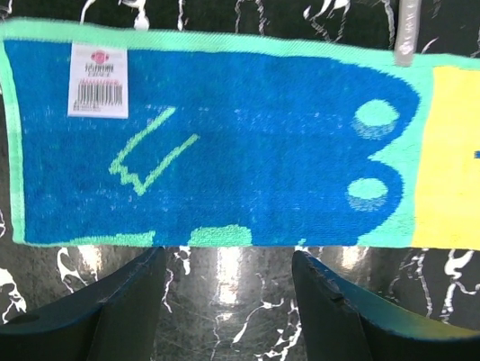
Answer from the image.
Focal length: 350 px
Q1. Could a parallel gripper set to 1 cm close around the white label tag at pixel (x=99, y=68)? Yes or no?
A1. No

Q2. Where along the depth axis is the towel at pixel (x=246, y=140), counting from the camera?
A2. 22.9 cm

